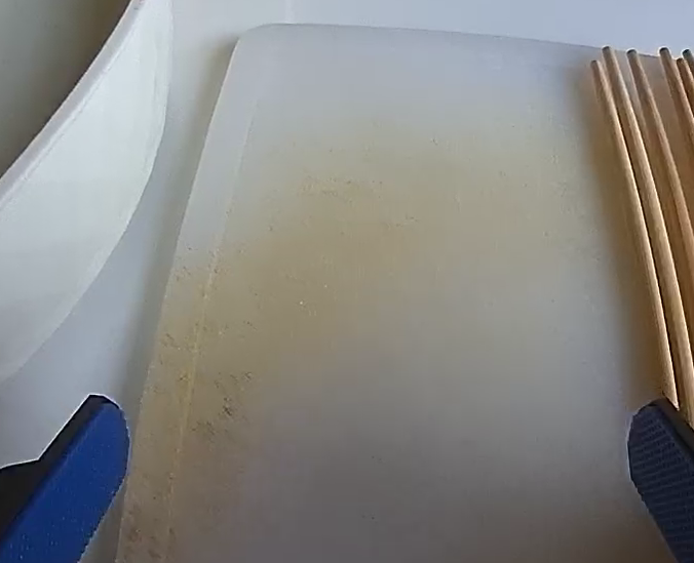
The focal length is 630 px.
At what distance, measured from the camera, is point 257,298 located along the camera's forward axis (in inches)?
7.06

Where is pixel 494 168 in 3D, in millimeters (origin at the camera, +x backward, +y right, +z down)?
(-197, 48, -36)

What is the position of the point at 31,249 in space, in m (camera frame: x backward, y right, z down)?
(-0.138, -0.076, -0.006)

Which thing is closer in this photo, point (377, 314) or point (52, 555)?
point (52, 555)

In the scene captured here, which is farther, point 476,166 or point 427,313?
point 476,166

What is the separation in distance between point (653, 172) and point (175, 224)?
0.526ft

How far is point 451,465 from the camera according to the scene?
0.157m

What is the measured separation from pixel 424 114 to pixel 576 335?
9.0 centimetres

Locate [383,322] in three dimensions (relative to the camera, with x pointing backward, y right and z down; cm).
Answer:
(-17.5, 1.0, 1.1)

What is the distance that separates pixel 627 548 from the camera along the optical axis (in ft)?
0.472

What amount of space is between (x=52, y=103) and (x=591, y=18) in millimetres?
225

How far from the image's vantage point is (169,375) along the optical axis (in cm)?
17.0

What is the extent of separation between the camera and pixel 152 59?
0.165 meters

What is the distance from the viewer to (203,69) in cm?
23.2

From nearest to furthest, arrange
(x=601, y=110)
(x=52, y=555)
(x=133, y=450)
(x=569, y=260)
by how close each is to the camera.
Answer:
(x=52, y=555)
(x=133, y=450)
(x=569, y=260)
(x=601, y=110)

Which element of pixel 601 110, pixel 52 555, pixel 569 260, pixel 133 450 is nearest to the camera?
pixel 52 555

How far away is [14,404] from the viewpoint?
174mm

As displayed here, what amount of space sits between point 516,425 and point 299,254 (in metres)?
0.079

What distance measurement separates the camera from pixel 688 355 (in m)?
0.161

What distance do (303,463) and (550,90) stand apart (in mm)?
154

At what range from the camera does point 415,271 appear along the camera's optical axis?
182 mm

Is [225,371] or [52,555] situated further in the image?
[225,371]

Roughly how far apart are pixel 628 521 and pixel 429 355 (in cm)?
7.2
